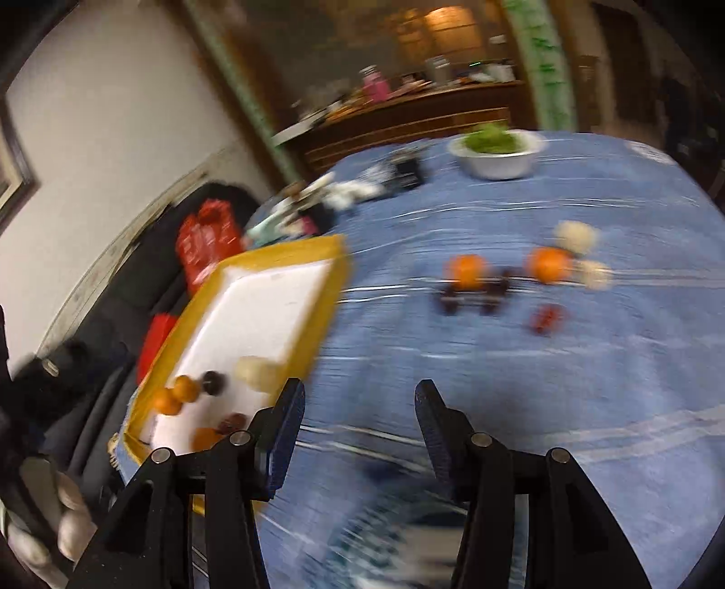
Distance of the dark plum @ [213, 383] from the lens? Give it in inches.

10.5 in

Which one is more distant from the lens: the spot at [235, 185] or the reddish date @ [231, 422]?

The spot at [235, 185]

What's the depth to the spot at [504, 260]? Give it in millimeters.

241 mm

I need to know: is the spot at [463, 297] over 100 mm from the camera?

Yes

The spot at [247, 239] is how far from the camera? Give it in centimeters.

106.0 cm

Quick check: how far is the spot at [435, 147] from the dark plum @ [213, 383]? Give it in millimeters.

588 mm

